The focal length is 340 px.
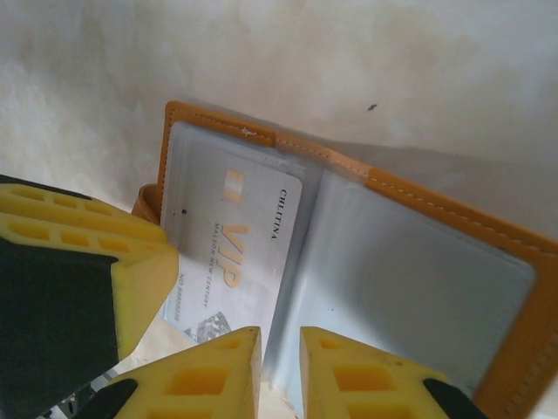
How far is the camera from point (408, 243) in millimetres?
98

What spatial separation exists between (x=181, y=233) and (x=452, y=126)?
0.110m

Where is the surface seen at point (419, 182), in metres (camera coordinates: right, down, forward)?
(0.043, -0.009, 0.104)

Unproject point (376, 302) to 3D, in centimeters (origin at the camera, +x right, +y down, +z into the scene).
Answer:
(3.0, 2.8, 10.7)

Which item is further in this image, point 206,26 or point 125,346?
point 206,26

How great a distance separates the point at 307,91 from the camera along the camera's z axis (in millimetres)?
119

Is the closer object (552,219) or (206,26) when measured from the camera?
(552,219)

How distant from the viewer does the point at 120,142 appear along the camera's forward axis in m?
0.184

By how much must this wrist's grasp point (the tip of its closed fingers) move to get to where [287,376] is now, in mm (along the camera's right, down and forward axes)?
(3, 28, 40)

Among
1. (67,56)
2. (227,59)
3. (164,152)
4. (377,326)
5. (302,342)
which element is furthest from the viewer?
(67,56)

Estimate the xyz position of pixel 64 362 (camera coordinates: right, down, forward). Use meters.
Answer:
(-0.062, 0.043, 0.097)

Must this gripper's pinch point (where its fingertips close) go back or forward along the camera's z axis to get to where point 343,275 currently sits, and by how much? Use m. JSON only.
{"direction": "forward", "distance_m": 0.019}

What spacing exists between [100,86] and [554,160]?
0.660ft

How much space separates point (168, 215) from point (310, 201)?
69mm

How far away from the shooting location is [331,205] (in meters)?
0.111

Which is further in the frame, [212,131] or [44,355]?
[212,131]

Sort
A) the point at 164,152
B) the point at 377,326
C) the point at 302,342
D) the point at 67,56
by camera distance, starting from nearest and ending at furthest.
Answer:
the point at 302,342, the point at 377,326, the point at 164,152, the point at 67,56

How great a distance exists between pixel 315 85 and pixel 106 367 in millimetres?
114

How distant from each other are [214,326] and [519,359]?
0.346ft

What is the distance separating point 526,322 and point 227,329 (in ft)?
0.329

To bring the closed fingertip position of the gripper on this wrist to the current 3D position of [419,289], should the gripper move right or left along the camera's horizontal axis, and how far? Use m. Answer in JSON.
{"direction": "right", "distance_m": 0.040}

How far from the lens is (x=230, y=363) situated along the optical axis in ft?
0.231

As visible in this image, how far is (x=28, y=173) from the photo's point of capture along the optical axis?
25.4cm

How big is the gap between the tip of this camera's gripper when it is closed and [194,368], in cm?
2.9

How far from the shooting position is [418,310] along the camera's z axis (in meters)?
0.099

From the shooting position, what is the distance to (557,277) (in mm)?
79

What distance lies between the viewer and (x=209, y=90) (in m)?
0.143
